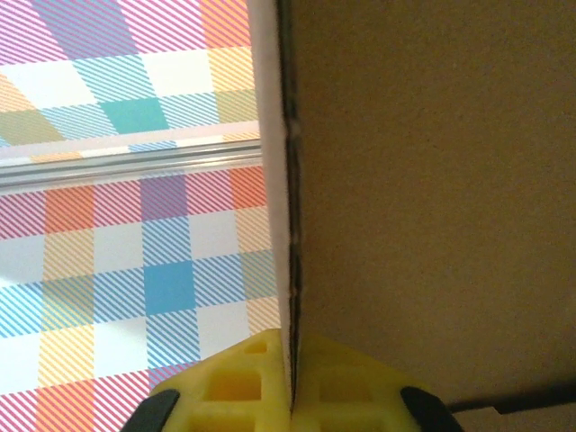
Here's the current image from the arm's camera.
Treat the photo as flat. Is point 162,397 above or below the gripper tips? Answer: below
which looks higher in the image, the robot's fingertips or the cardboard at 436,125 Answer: the cardboard at 436,125
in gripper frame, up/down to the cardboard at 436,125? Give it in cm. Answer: up by 5.3
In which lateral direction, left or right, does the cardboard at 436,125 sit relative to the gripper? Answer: right
